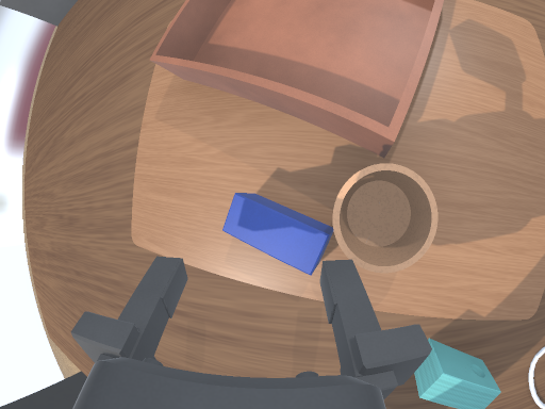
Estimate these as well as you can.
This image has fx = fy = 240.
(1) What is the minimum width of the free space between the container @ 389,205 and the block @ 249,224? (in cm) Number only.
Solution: 0.4
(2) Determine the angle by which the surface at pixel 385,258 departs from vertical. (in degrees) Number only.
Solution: 1
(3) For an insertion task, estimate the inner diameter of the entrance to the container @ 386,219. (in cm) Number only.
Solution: 4.3
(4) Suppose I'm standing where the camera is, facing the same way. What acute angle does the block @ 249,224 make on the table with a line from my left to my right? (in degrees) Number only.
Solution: 22
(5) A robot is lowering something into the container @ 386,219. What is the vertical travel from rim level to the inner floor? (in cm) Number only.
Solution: 3.8
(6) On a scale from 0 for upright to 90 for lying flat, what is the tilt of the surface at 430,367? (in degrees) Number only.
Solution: 0
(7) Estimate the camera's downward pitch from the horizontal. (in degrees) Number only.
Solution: 70
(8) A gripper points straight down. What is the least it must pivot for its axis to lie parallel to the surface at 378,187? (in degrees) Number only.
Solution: 90
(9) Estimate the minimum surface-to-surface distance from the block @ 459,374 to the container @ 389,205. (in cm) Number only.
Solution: 7.2
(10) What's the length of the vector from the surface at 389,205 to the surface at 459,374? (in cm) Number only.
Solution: 11.6
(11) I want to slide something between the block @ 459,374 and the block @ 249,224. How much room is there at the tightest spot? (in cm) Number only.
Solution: 9.8
